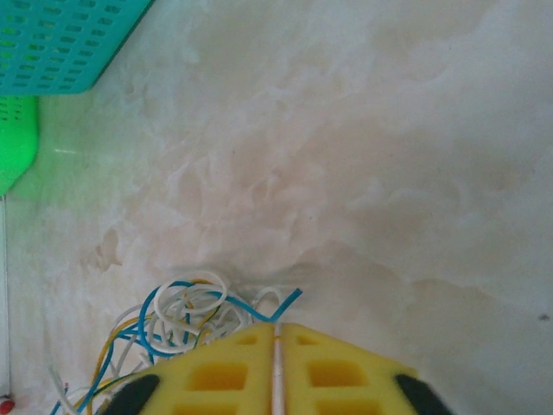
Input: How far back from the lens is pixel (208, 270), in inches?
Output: 6.1 inches
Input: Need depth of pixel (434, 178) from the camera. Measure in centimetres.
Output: 9.0 centimetres
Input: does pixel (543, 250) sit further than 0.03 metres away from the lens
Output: yes
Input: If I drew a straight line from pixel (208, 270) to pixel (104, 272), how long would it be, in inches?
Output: 4.8 inches
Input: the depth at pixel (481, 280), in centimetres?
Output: 8.2 centimetres
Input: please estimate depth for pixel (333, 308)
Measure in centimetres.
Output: 11.0 centimetres
